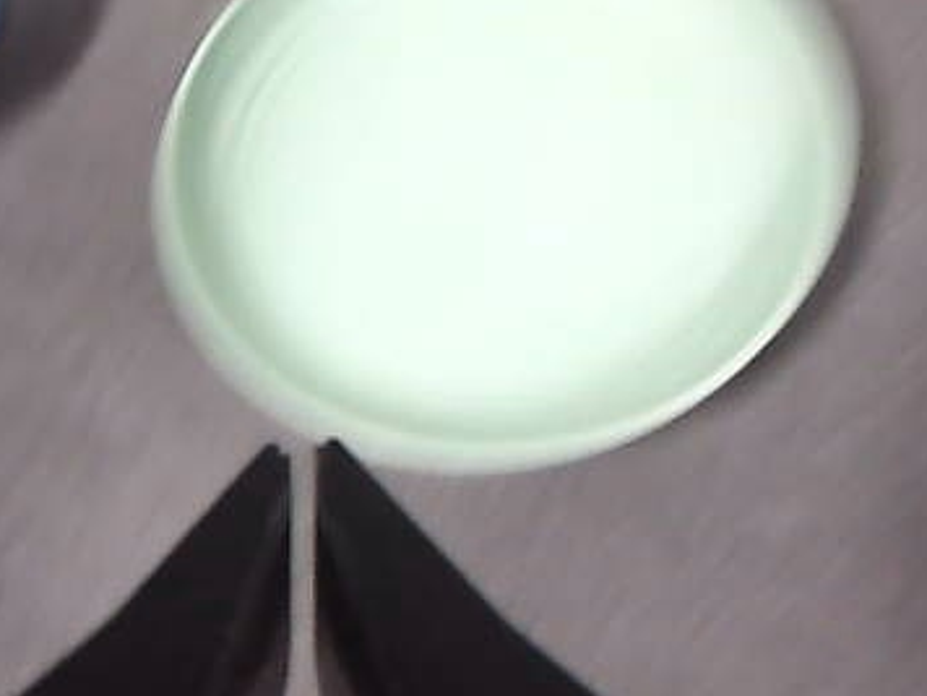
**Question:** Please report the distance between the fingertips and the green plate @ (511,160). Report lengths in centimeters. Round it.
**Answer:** 26 centimeters

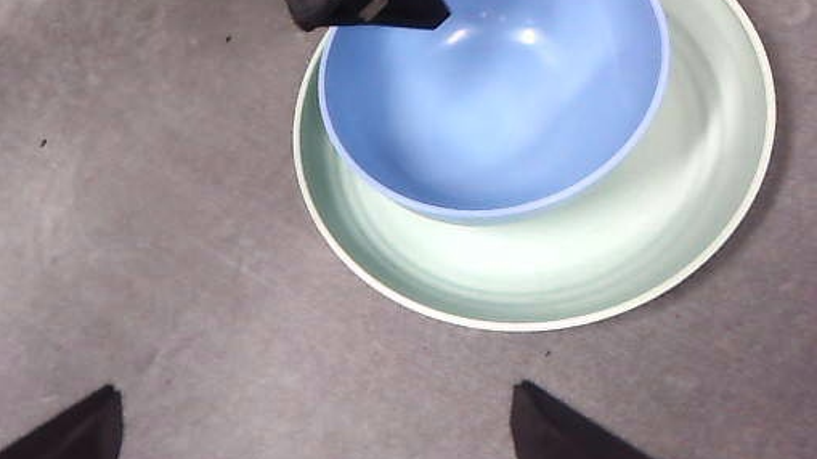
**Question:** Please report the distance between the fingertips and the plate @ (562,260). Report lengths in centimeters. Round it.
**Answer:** 22 centimeters

